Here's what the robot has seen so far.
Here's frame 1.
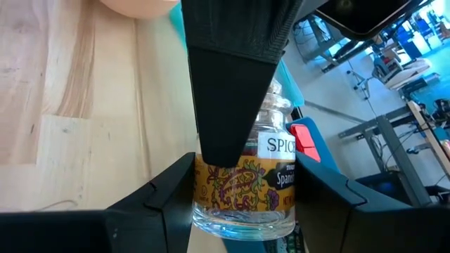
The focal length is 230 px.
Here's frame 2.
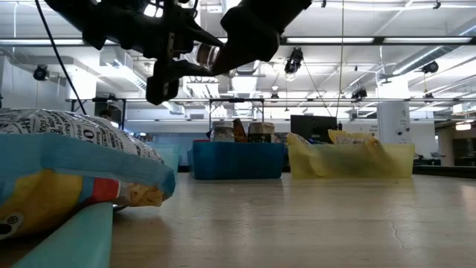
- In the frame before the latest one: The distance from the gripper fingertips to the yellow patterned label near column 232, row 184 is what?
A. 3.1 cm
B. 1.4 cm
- A.
